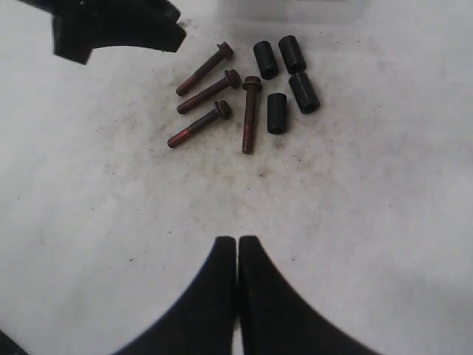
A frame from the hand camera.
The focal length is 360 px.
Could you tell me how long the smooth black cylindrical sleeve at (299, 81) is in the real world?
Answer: 3.7 centimetres.
